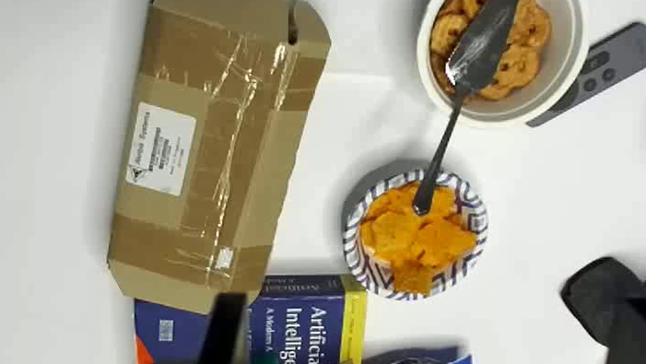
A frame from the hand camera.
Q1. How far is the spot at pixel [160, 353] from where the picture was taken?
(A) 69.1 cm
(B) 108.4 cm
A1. A

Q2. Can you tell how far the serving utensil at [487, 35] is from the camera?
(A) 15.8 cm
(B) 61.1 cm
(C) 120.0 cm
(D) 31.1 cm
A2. B

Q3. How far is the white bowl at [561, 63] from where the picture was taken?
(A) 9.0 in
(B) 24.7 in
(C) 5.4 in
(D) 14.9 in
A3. B

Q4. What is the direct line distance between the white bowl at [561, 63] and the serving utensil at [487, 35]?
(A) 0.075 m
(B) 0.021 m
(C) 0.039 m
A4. A

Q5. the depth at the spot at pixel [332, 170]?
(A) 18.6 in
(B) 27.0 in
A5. B

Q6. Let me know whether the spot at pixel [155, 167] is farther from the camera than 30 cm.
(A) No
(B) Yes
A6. B

